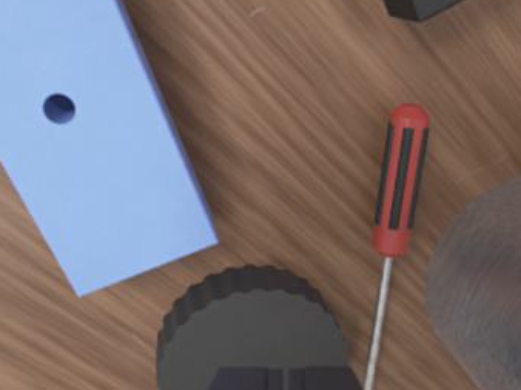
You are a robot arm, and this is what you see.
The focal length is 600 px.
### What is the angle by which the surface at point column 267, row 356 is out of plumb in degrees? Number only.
90

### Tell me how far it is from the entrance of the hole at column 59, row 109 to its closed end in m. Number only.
0.013

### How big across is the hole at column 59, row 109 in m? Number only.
0.007

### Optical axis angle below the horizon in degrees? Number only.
67

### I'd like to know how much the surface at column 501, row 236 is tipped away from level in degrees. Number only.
90

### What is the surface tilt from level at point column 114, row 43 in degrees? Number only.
0

